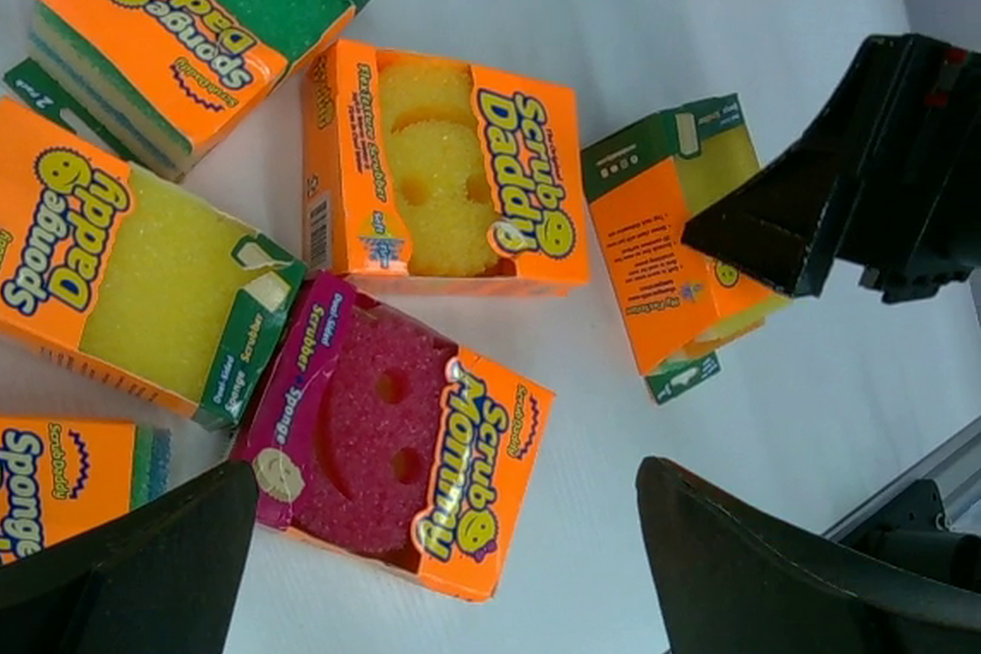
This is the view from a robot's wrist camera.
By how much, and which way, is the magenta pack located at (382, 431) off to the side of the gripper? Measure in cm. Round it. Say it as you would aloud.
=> left by three centimetres
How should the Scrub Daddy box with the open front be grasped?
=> It should be held gently by its opposite sides so that the thin cardboard is not crushed.
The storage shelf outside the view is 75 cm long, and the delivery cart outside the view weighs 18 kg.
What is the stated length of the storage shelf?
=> The stated length of the storage shelf is 75 cm.
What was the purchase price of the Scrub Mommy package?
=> The purchase price cannot be determined from the photo.
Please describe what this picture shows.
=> The picture shows several boxed cleaning sponges in mostly orange packaging lying on a pale surface, with black gripper parts visible at the edges and another black device at the right.
